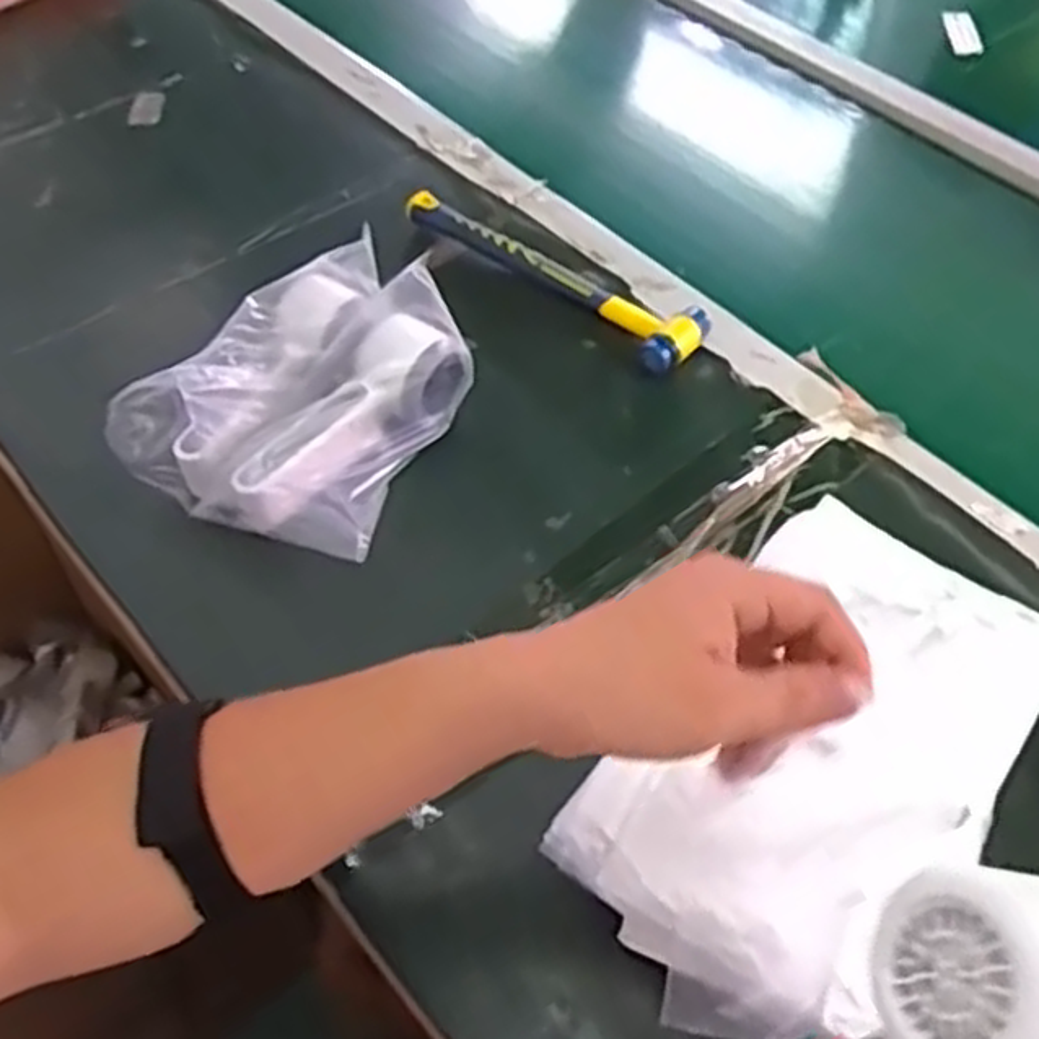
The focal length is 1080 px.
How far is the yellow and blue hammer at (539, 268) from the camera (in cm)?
76.7
